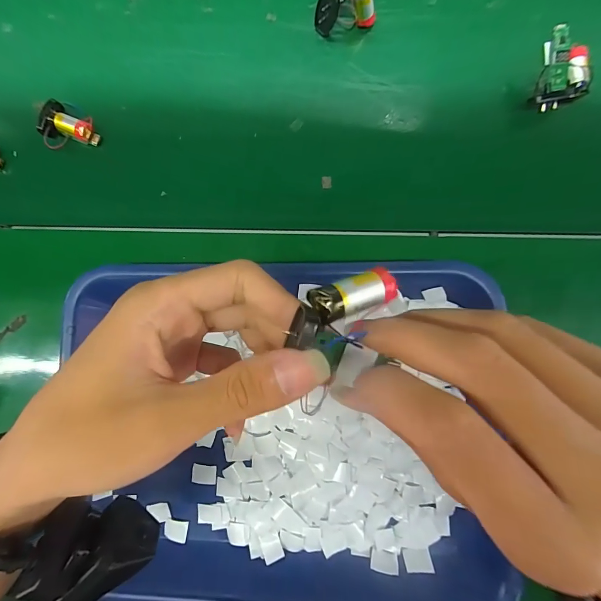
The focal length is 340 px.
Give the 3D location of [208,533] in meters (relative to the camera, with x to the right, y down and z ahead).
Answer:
(-0.075, 0.189, 0.267)

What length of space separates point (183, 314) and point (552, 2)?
16.09 inches

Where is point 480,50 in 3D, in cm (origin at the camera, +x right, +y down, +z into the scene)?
(15.9, -22.3, 31.1)

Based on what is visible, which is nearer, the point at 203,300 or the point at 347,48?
the point at 203,300

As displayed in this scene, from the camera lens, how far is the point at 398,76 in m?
0.313

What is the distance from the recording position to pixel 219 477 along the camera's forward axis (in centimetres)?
27.1

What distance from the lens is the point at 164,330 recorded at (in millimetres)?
127

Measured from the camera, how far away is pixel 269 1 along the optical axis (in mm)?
309

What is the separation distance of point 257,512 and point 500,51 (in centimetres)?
44.4

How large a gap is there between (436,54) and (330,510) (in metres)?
0.403

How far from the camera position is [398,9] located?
0.306m

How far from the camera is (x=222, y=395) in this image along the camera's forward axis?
11.5 centimetres

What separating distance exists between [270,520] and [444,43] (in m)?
0.436

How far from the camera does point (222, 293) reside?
13.6 cm

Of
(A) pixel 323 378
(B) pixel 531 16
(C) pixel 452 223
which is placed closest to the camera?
(A) pixel 323 378

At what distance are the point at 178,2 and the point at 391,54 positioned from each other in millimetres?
205

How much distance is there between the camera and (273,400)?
11.5 cm

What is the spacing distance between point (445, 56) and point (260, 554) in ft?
1.485

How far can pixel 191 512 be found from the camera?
0.271m

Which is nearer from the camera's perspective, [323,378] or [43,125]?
[323,378]

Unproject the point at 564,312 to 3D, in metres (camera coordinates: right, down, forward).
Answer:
(0.212, 0.010, 0.286)

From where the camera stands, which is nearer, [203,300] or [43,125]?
[203,300]

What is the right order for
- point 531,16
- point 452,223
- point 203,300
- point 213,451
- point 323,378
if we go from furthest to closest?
point 452,223
point 531,16
point 213,451
point 203,300
point 323,378
